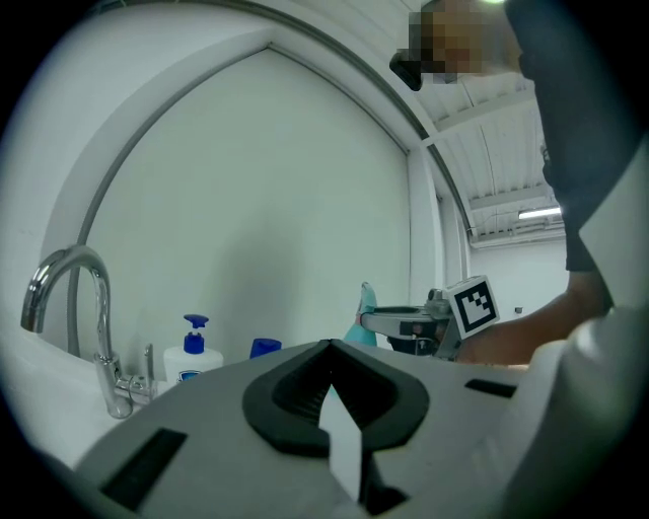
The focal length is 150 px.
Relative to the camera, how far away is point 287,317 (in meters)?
0.463

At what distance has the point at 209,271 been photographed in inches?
13.56

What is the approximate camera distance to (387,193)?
3.041ft

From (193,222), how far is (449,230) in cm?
233.0

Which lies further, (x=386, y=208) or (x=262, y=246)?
(x=386, y=208)

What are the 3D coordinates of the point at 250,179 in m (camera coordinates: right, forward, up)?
(-0.237, 0.424, 0.257)

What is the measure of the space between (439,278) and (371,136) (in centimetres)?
114.4

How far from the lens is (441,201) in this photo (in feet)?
5.710

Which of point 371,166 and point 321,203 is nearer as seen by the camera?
point 321,203

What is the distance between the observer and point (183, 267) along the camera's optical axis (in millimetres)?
304

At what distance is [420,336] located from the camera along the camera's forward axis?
0.558ft

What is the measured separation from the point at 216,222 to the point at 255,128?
39.6cm

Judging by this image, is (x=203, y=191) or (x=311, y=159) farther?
(x=311, y=159)

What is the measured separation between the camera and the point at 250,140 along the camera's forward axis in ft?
1.390

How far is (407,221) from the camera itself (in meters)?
1.061

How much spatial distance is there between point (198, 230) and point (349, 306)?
59.4cm

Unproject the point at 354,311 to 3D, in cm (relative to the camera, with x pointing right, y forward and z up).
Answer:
(12.4, 64.0, -22.2)
